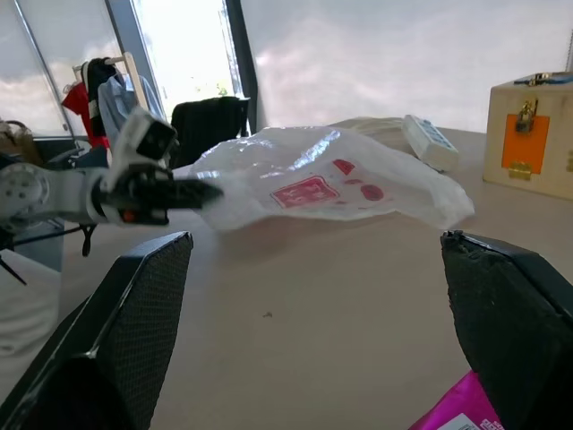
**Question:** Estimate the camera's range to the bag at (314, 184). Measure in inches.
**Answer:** about 17.0 in

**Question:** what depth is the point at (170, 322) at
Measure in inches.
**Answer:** about 3.2 in

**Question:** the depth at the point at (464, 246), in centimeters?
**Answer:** about 8.7 cm

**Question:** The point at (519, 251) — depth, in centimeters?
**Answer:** about 7.4 cm

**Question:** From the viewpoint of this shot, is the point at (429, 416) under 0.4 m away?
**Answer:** yes

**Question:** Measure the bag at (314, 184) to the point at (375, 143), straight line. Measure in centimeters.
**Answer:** about 9.6 cm

